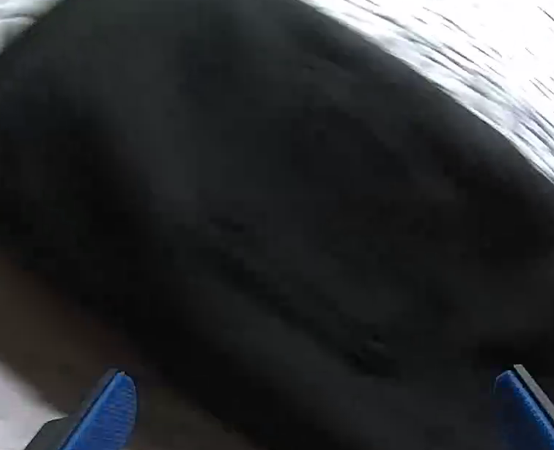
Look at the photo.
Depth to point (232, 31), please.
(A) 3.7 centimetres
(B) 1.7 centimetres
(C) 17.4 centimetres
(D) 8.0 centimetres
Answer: (C)
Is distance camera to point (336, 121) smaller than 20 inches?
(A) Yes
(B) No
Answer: (A)
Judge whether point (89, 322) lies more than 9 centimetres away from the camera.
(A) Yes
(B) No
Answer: (A)
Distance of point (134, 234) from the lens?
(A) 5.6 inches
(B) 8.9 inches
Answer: (A)
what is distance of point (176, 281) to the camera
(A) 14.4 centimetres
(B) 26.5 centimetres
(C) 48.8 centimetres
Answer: (A)
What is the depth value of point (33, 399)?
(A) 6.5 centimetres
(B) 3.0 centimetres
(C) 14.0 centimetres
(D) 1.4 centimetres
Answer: (C)
